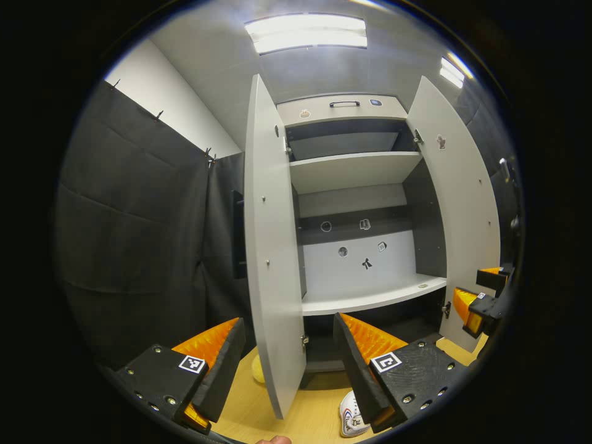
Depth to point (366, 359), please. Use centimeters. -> 7.1
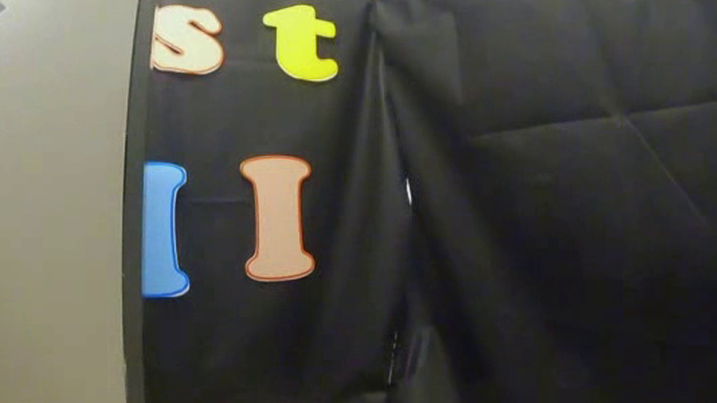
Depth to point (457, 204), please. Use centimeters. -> 88.9
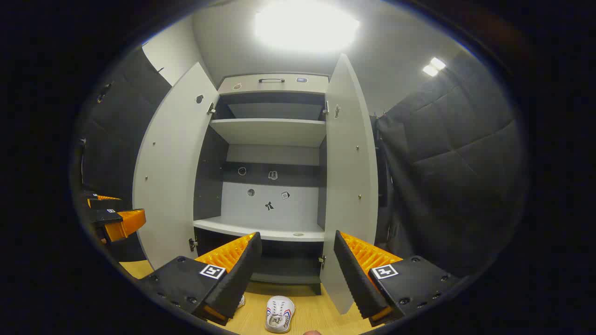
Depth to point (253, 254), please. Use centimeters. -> 11.2
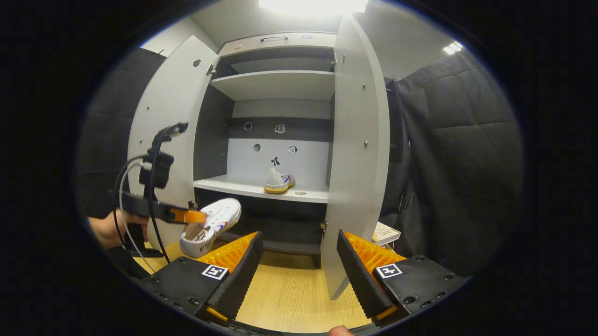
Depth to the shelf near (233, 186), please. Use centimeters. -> 45.6
